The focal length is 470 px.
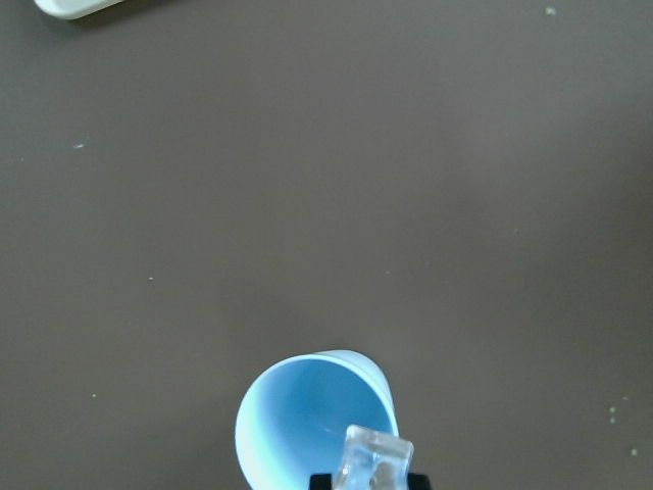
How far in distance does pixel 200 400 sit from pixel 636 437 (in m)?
0.262

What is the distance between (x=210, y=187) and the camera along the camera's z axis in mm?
325

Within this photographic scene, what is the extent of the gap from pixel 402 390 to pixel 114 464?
0.207m

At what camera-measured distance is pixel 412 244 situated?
293 millimetres

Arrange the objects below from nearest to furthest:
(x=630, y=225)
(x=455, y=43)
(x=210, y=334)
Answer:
(x=630, y=225) → (x=455, y=43) → (x=210, y=334)

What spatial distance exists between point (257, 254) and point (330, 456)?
13.2cm

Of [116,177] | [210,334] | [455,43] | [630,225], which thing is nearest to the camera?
[630,225]

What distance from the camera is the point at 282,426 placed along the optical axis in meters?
0.260

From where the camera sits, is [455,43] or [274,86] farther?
[274,86]

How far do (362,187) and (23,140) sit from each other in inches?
10.43

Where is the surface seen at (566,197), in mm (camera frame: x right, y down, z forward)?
(140, -27, 276)

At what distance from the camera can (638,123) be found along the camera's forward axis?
0.270 metres

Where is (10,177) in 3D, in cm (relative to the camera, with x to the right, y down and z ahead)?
(-24.3, -5.1, 36.1)

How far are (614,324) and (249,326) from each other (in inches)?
8.63

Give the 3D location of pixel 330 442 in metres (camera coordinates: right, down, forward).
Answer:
(0.001, 0.118, 0.280)

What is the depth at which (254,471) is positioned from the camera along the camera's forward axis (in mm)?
222

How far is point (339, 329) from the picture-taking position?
0.300 metres

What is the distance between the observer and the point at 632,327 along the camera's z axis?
0.265 meters

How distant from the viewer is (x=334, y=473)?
0.829ft

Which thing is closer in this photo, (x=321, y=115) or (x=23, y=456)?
(x=321, y=115)

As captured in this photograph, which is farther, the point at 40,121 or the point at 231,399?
the point at 40,121

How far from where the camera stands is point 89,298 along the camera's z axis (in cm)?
33.9

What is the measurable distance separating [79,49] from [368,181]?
0.803ft
